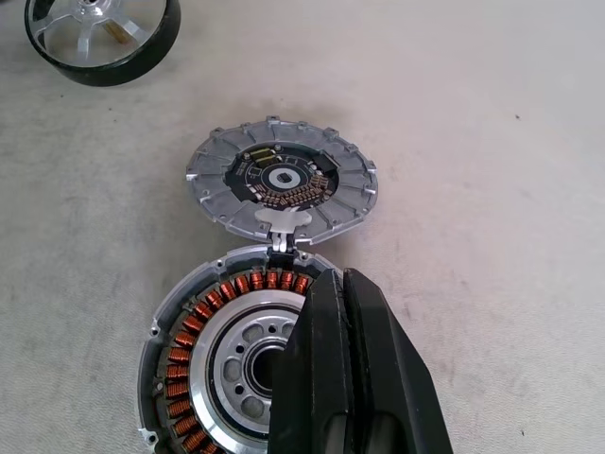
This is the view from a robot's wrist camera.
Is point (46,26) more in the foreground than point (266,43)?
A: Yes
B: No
A
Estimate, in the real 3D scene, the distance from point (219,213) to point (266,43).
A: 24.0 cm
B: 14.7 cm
B
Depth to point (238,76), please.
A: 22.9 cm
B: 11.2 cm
A
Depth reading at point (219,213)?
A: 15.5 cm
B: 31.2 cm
A
